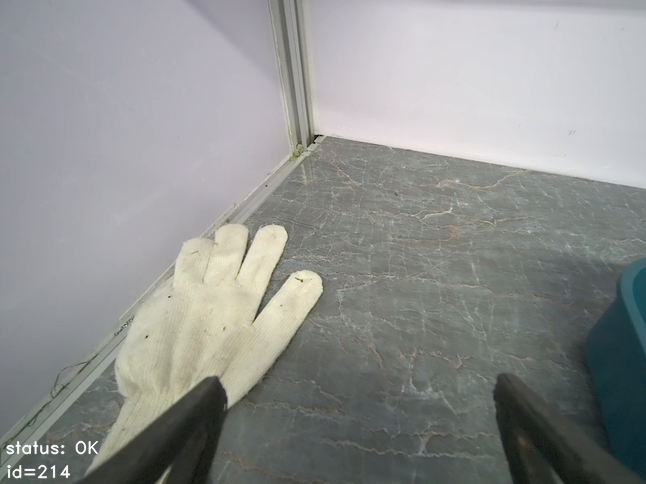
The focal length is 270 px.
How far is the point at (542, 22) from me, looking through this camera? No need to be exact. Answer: 28 cm
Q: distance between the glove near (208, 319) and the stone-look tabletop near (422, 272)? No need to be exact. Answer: 18 cm
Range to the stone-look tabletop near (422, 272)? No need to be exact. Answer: 24 cm
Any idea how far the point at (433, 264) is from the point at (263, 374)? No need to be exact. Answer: 17 cm
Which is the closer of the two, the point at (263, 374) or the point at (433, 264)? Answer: the point at (263, 374)
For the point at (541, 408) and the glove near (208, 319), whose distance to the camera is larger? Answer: the glove near (208, 319)
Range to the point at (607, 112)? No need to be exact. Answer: 30 cm
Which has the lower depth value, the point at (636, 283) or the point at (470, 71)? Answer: the point at (636, 283)
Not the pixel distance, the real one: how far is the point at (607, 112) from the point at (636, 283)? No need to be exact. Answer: 28 cm
